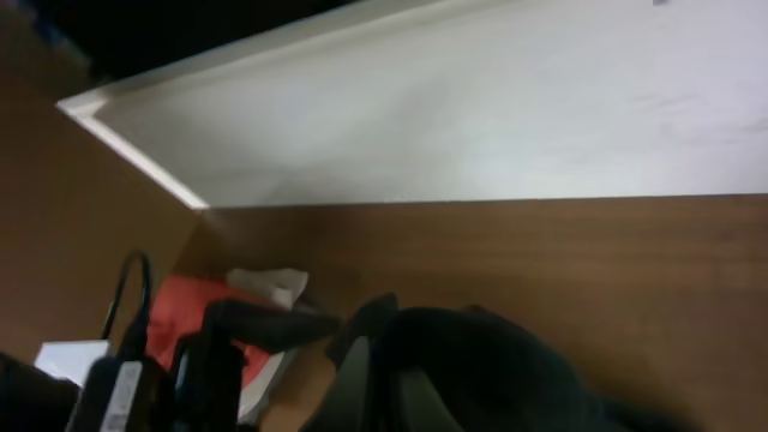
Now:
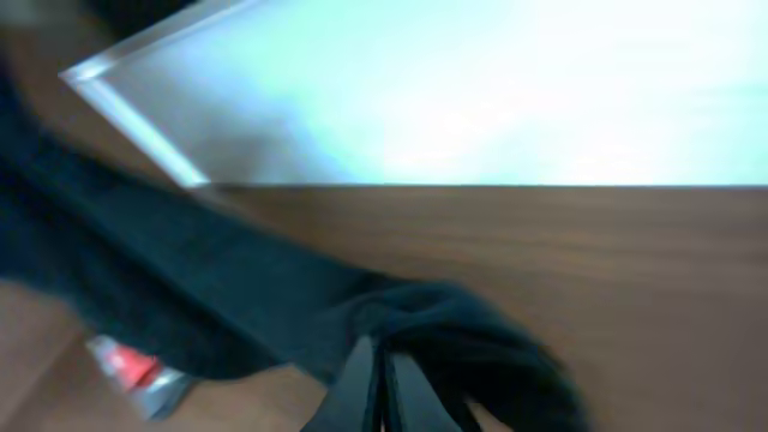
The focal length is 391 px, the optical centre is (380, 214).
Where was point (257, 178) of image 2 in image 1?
[260, 203]
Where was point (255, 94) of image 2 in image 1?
[272, 132]
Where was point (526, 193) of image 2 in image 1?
[537, 208]
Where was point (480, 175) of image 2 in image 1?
[494, 194]
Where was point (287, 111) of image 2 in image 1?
[306, 146]
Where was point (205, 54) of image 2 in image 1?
[222, 98]
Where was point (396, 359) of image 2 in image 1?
on the gripper
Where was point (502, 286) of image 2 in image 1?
[535, 294]
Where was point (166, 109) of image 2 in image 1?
[162, 145]
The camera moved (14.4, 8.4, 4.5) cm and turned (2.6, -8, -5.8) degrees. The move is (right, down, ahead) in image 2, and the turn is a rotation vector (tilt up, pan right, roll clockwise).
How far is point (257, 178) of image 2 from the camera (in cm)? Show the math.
In image 1: (260, 203)
Lens distortion: small
Without the rotation = (260, 203) rotated by (-2.6, 8, 5.8) degrees = (318, 212)
Parallax in x = 318 - 257 = 61 px
Pixels from centre = 318 - 380 = -62 px
Depth = (focal length * move right - pixels from centre * move ahead) / parallax = (391 * 14.4 - (-62) * 4.5) / 61 = (5630.4 - (-279)) / 61 = 5909.4 / 61 = 96.9 cm
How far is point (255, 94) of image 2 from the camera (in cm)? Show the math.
In image 1: (272, 132)
Lens distortion: small
Without the rotation = (272, 132) rotated by (-2.6, 8, 5.8) degrees = (337, 145)
Parallax in x = 337 - 255 = 82 px
Pixels from centre = 337 - 380 = -43 px
Depth = (focal length * move right - pixels from centre * move ahead) / parallax = (391 * 14.4 - (-43) * 4.5) / 82 = (5630.4 - (-193.5)) / 82 = 5823.9 / 82 = 71.0 cm
